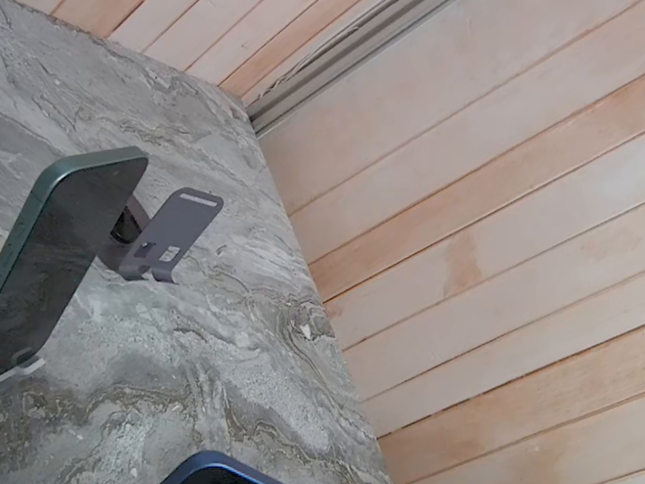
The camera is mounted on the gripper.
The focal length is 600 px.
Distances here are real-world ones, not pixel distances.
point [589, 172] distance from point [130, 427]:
56.8 cm
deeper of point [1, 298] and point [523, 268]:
Point [523, 268]
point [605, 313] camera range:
69.8 cm
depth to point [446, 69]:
77.4 cm
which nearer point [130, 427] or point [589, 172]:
Point [130, 427]
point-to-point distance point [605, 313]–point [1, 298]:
64.0 cm
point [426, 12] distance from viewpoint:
76.2 cm
